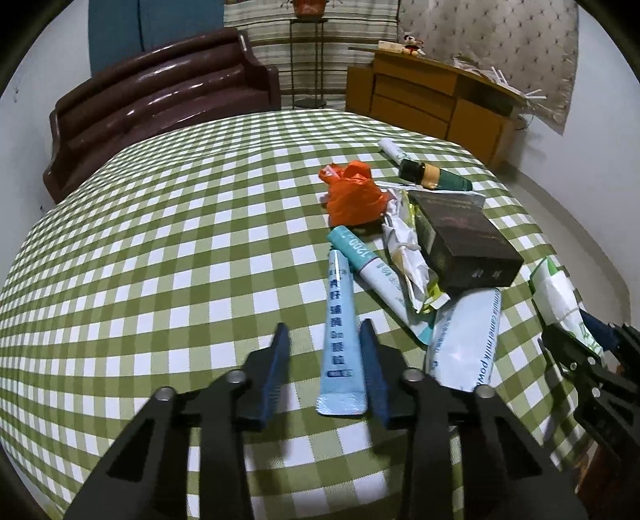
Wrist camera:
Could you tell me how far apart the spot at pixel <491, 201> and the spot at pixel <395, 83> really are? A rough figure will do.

156 cm

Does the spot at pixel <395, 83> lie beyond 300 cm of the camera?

no

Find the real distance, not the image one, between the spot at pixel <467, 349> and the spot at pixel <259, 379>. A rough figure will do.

8 cm

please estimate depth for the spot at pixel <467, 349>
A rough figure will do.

8 cm

